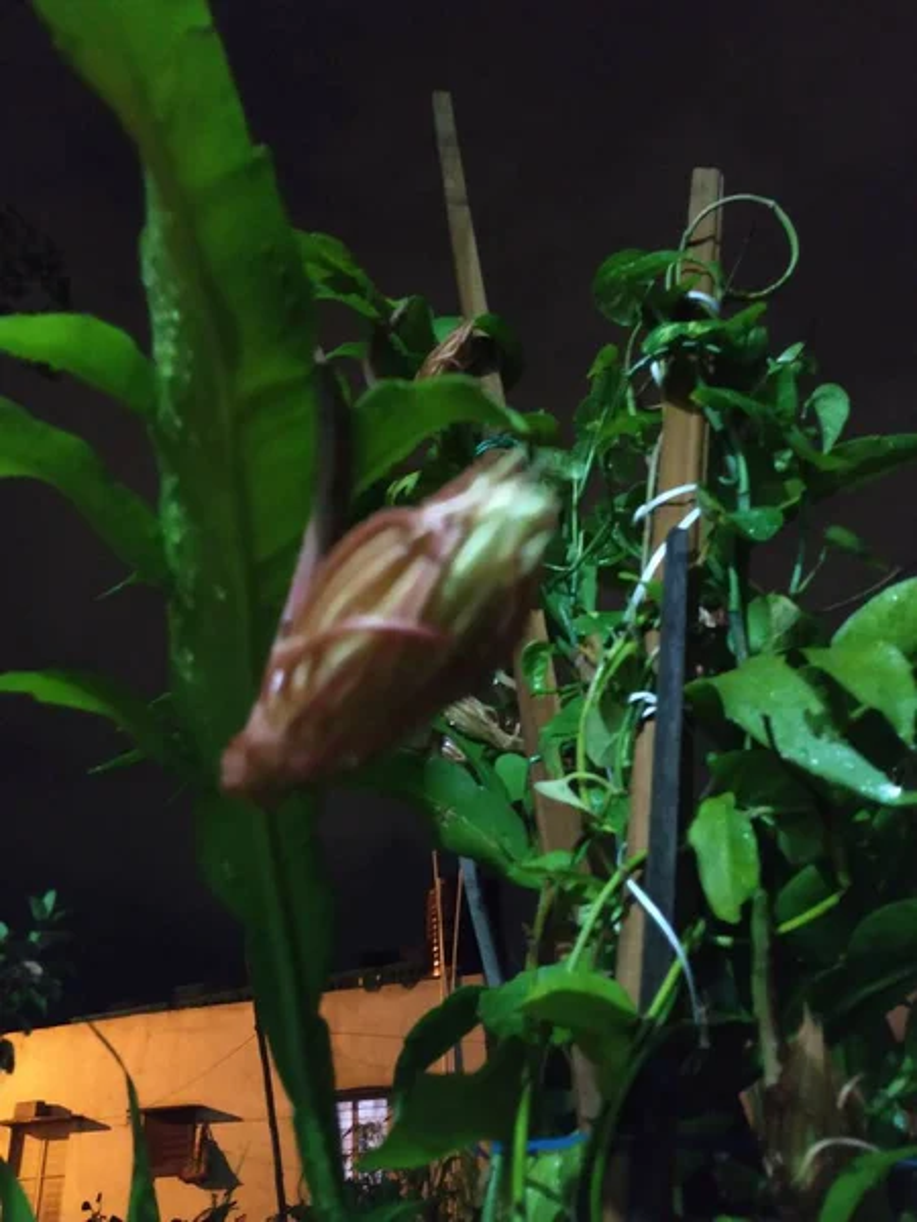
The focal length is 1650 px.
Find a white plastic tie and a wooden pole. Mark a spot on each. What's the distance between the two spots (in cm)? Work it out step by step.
White plastic tie: at (675, 948), depth ≈ 141.0 cm
Wooden pole: at (532, 711), depth ≈ 178.3 cm
Offset across the image ≈ 20.8 cm
Depth offset = 178.3 - 141.0 = 37.3 cm
Total distance = √(offset across the image² + depth offset²) = √(20.8² + 37.3²) = 42.7 cm
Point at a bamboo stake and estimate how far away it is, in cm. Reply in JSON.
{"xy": [667, 518], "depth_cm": 169.5}
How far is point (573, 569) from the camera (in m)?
1.80
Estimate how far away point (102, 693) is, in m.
1.34
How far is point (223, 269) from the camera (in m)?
1.19
